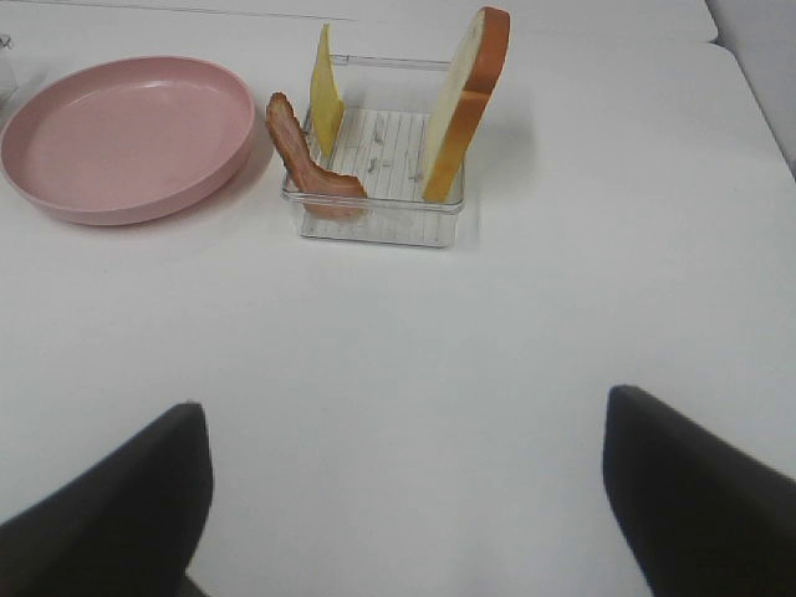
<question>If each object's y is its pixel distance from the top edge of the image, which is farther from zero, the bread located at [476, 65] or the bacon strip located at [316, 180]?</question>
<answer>the bacon strip</answer>
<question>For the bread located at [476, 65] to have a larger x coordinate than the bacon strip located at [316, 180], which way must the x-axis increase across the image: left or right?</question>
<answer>right</answer>
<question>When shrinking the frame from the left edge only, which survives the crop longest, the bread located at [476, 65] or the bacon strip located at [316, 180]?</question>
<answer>the bread</answer>
